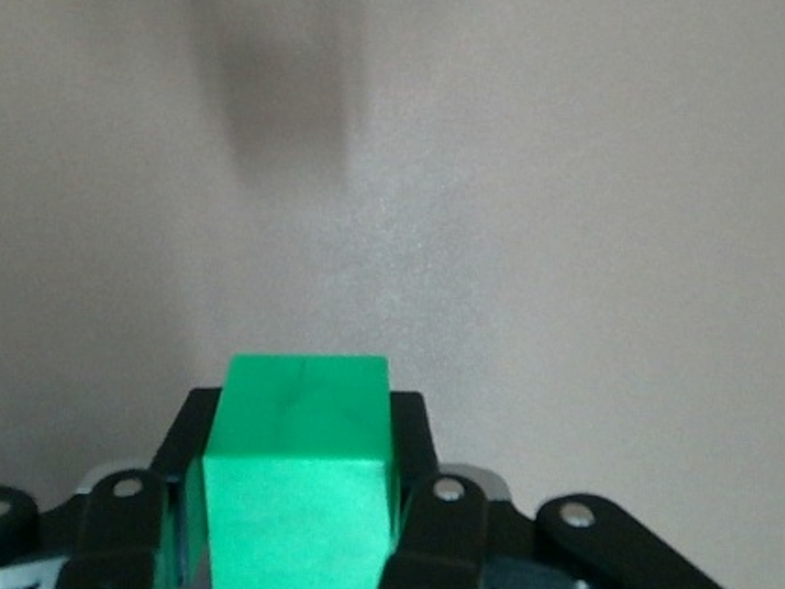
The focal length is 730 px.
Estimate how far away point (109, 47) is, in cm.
22.9
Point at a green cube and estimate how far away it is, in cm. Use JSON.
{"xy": [303, 474], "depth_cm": 12.7}
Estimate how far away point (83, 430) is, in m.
0.283
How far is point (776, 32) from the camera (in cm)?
22.6
